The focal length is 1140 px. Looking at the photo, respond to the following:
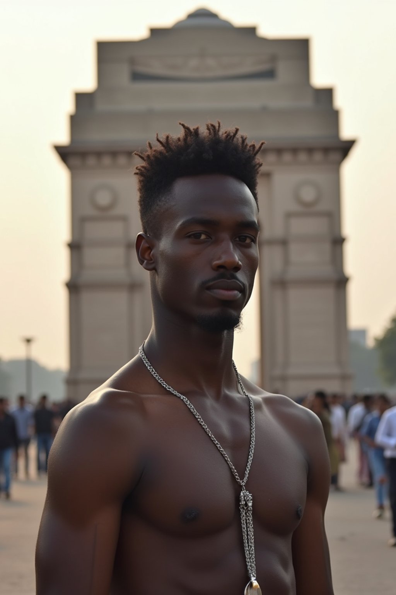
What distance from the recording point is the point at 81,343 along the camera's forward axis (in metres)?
34.4

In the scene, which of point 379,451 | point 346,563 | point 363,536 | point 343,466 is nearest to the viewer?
point 346,563

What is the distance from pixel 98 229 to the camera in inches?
1394

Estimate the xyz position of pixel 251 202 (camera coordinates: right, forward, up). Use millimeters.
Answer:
(122, 2574, 215)

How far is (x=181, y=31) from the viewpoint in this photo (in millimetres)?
36688

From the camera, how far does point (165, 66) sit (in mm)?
36750

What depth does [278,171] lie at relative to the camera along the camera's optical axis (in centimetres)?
3575

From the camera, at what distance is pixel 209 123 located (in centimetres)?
270

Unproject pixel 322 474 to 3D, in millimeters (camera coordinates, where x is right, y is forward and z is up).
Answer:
(299, 2729, -425)

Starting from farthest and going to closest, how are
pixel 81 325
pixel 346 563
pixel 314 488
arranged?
pixel 81 325 → pixel 346 563 → pixel 314 488

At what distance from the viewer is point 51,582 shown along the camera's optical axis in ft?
7.41

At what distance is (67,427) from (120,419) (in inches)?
4.4

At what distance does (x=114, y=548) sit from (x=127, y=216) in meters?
33.1

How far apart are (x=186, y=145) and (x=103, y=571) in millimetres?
975

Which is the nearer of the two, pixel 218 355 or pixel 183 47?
pixel 218 355

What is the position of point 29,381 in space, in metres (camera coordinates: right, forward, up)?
(-8.02, 54.00, -3.98)

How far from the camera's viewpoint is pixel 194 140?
2.62 metres

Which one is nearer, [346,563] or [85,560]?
[85,560]

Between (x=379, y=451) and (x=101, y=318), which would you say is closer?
(x=379, y=451)

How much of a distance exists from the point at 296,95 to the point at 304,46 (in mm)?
1693

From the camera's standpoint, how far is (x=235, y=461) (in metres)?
2.51

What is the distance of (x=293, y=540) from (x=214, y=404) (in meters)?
0.39

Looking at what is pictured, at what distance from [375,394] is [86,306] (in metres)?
9.19
